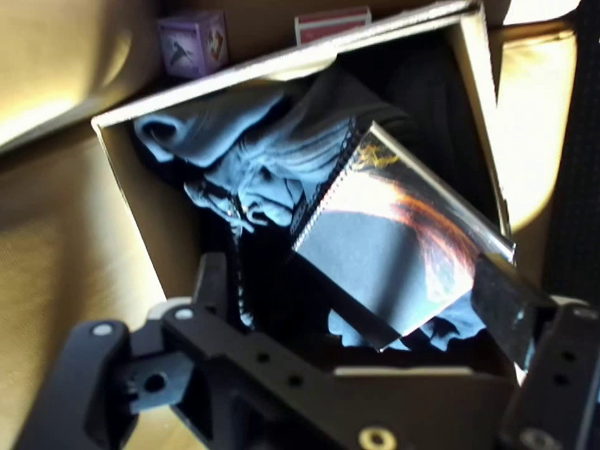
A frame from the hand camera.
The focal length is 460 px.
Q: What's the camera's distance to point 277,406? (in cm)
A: about 8.0 centimetres
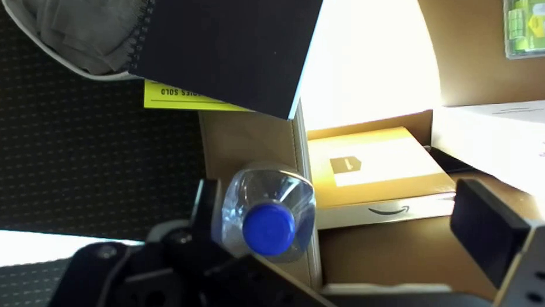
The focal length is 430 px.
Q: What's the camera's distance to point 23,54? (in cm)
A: about 107.7 centimetres
